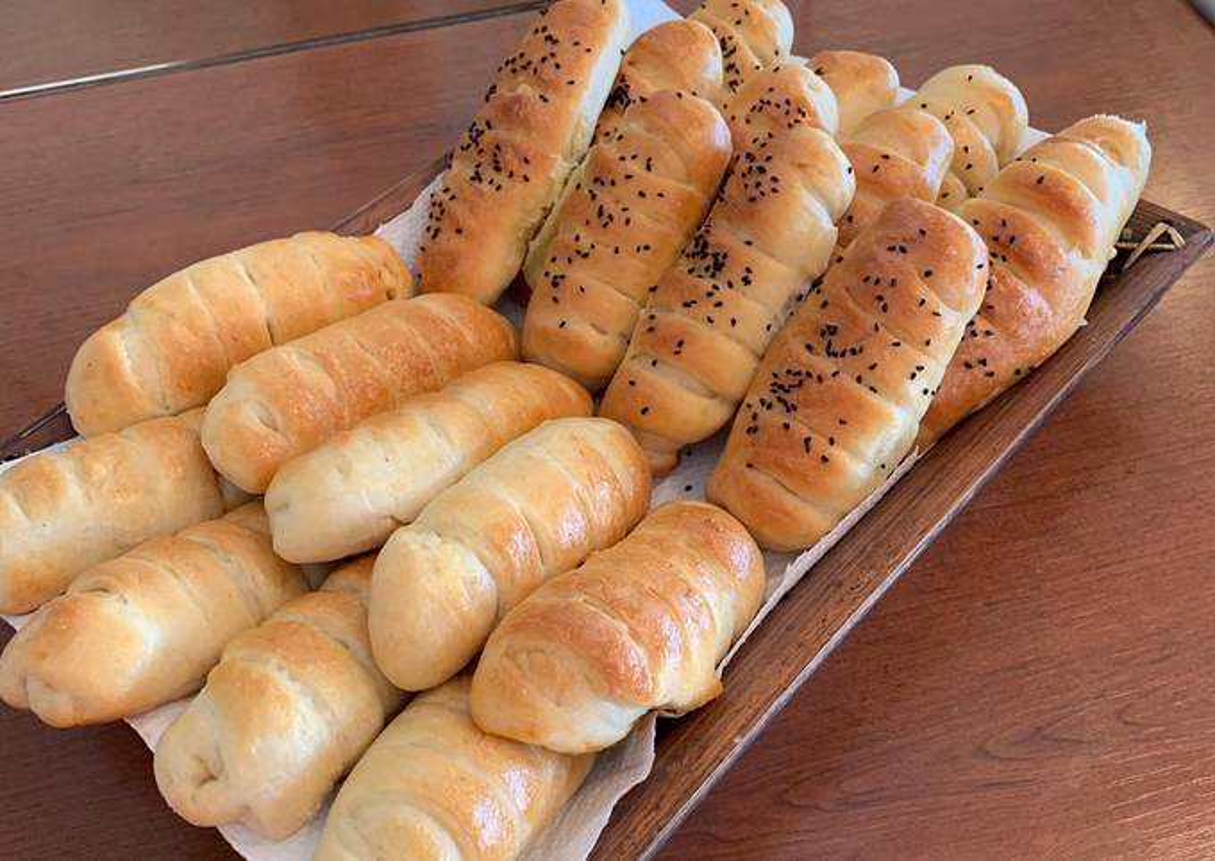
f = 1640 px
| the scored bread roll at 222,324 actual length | 124 mm |
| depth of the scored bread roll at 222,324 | 564 mm |
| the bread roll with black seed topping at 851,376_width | 53 mm |
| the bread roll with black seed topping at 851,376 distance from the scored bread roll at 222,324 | 215 mm |
